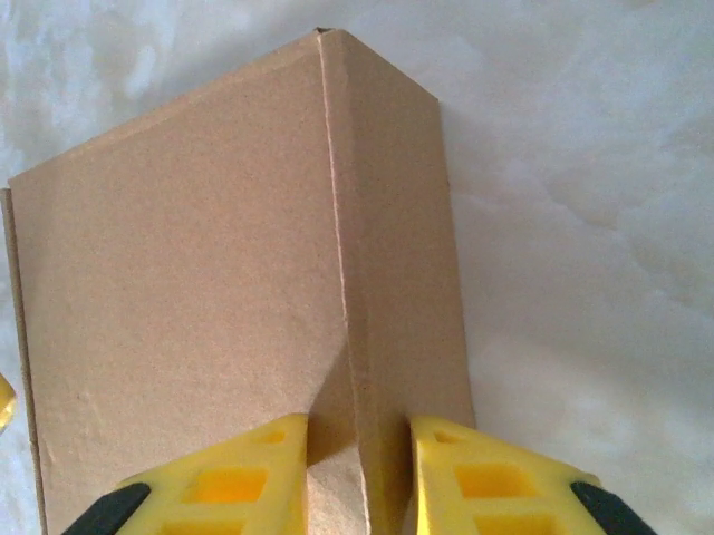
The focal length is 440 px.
**Question:** Distance between the surface at 326,342 and the surface at 61,511 please
A) 13.4 cm
B) 8.4 cm
**Answer:** A) 13.4 cm

**Question:** What's the distance from my viewpoint to the surface at 61,511?
A) 3.9 cm
B) 2.0 cm
C) 7.7 cm
D) 15.0 cm
**Answer:** D) 15.0 cm

**Question:** closer one? the surface at 128,263 / the surface at 326,342
A) the surface at 326,342
B) the surface at 128,263
**Answer:** A) the surface at 326,342

